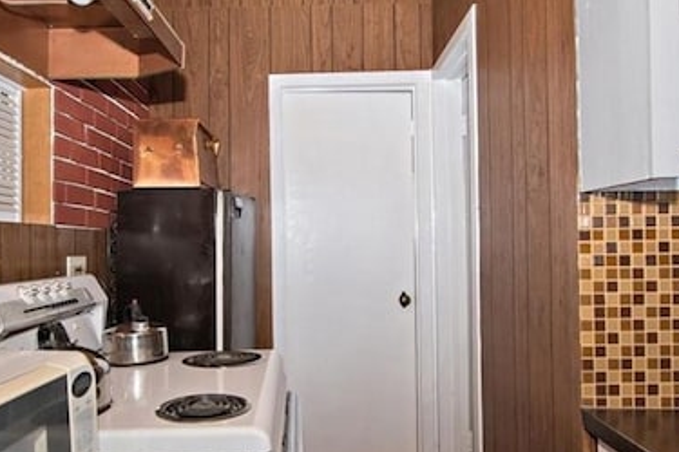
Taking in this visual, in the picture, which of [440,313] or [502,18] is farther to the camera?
[440,313]

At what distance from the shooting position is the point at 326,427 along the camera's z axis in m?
3.07

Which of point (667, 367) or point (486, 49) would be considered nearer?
point (667, 367)

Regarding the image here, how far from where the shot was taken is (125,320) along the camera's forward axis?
6.15 ft

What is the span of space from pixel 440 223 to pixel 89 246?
5.48 ft

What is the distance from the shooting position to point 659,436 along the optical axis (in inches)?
45.8

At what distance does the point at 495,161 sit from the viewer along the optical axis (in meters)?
2.07

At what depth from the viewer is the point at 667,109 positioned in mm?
1050

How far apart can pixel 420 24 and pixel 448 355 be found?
65.9 inches

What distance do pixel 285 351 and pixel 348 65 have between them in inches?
58.9

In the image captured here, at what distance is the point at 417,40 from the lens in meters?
3.11

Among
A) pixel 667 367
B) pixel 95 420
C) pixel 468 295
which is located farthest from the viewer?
pixel 468 295

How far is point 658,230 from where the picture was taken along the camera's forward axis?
1357mm

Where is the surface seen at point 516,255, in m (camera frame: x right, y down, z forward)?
(0.52, 0.09, 1.81)

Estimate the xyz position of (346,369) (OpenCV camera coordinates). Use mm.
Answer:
(32, 741, 3081)

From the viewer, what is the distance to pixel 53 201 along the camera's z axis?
1.95m

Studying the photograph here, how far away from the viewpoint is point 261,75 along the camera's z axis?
9.98ft

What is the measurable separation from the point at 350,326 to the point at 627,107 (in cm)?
213

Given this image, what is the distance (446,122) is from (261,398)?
2.03 meters

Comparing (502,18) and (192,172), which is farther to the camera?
(192,172)

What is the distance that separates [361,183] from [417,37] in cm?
80

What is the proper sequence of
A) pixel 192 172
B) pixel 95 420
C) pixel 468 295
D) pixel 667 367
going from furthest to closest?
pixel 468 295 > pixel 192 172 > pixel 667 367 > pixel 95 420

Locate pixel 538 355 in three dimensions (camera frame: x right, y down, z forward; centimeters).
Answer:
(52, 34, 161)
